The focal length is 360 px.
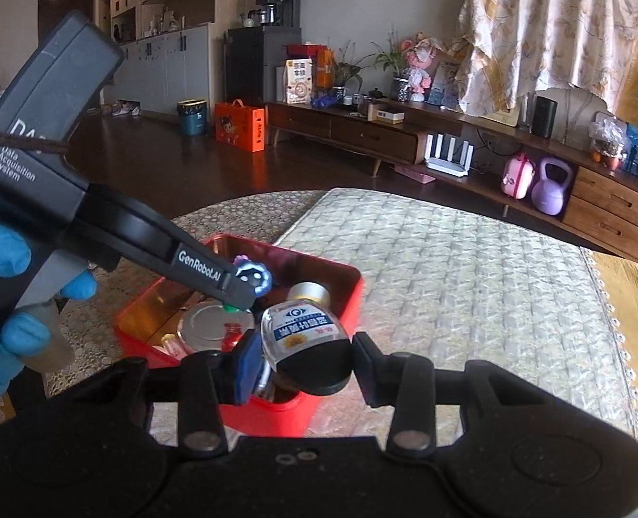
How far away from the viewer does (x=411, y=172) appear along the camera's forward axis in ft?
6.659

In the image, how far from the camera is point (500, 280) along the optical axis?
1.503ft

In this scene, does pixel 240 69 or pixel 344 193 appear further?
pixel 240 69

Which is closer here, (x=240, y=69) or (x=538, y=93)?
(x=538, y=93)

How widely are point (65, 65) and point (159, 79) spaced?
3.796 metres

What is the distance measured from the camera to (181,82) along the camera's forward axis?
2840 mm

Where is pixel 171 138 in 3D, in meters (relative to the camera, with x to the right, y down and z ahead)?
(-1.244, -1.020, 2.715)

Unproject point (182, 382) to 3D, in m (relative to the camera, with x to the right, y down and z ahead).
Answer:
(-0.032, 0.029, 0.076)

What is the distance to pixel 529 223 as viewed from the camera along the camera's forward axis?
1596 mm

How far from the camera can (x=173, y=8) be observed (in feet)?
9.379

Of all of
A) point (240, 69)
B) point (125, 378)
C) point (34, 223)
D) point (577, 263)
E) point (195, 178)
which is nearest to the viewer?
point (125, 378)

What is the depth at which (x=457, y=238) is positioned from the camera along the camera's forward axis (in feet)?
1.806

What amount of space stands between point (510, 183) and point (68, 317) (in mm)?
1746

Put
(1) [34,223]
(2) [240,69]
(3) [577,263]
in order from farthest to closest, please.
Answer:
1. (2) [240,69]
2. (3) [577,263]
3. (1) [34,223]

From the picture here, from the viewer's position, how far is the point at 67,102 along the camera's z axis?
8.8cm

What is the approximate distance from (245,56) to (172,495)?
269.4 cm

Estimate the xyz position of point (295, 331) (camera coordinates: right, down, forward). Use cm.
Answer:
(-0.9, 2.8, 13.4)

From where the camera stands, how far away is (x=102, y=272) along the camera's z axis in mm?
435

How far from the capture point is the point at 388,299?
0.418 m

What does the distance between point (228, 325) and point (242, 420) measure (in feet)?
0.326

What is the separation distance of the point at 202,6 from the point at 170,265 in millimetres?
3451

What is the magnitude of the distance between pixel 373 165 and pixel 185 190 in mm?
1083

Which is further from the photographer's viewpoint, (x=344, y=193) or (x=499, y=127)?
(x=499, y=127)
